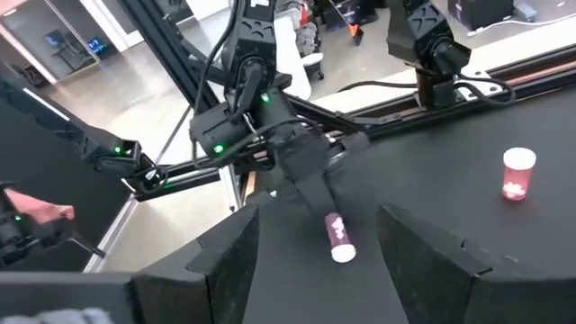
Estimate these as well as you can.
What horizontal-and-vertical displacement aligns the gripper with the round white cap at (343,251)?
1. left: 0.055m, down: 0.170m
2. right: 0.055m, up: 0.170m
3. left: 0.055m, up: 0.170m
4. right: 0.055m, down: 0.170m
4
Along the approach axis only, how far from the fingertips to the round white cap at (343,251)?
1. 0.131m
2. 0.202m
2
